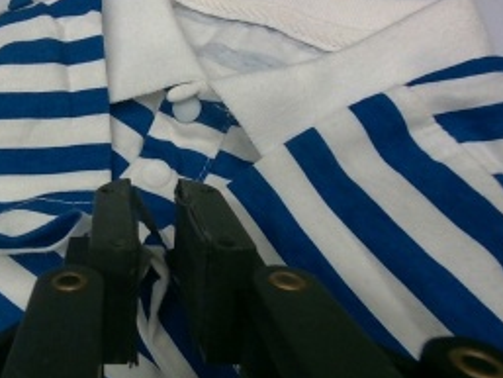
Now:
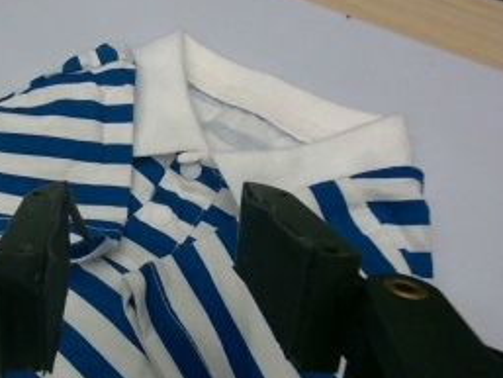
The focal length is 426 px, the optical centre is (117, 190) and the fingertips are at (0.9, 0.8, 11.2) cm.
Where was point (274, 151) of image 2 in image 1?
[295, 67]
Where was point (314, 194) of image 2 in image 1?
[356, 116]
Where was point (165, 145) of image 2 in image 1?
[149, 82]
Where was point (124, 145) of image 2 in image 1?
[96, 90]
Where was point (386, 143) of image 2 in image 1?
[450, 33]
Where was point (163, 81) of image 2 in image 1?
[138, 2]
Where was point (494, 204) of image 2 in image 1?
out of view
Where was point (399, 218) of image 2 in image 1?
[485, 131]
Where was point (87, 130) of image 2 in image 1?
[46, 77]
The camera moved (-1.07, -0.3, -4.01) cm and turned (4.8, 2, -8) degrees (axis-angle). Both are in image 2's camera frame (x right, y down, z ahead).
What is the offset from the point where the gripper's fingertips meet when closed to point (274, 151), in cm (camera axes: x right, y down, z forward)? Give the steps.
In image 1: (295, 67)
Lens distortion: small
Corrected for the turn = (295, 67) rotated by (-4.8, -2, 8) degrees = (287, 130)
Parallax in y = 130 − 151 = -21 px
Pixels from centre = 130 − 190 = -60 px
Depth = (focal length × move down − pixels from centre × move ahead) / parallax = (426 × (-0.3) − (-60) × (-4.01)) / (-21) = (-127.8 − 240.6) / (-21) = -368.4 / (-21) = 17.5 cm
Right of the camera = (x − centre x) × depth / focal length = (274 − 117) × 17.5 / 426 = 6.4 cm
Down from the camera = (y − centre y) × depth / focal length = (151 − 190) × 17.5 / 426 = -1.6 cm
Offset = (right, down, depth) − fingertips = (6.4, -1.6, 17.5) − (0.9, 0.8, 11.2) = (5.5, -2.4, 6.3) cm
Would closing now pinch that exact spot? no
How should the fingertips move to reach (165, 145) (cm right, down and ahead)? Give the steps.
In image 1: (149, 82)
Lens distortion: small
Corrected for the turn = (149, 82) rotated by (-4.8, -2, 8) degrees = (146, 124)
Parallax in y = 124 − 145 = -21 px
Pixels from centre = 124 − 190 = -66 px
Depth = (focal length × move down − pixels from centre × move ahead) / parallax = (426 × (-0.3) − (-66) × (-4.01)) / (-21) = (-127.8 − 264.66) / (-21) = -392.46 / (-21) = 18.7 cm
Right of the camera = (x − centre x) × depth / focal length = (165 − 117) × 18.7 / 426 = 2.1 cm
Down from the camera = (y − centre y) × depth / focal length = (145 − 190) × 18.7 / 426 = -2.0 cm
Offset = (right, down, depth) − fingertips = (2.1, -2.0, 18.7) − (0.9, 0.8, 11.2) = (1.2, -2.8, 7.5) cm
Would closing now pinch that exact spot? no
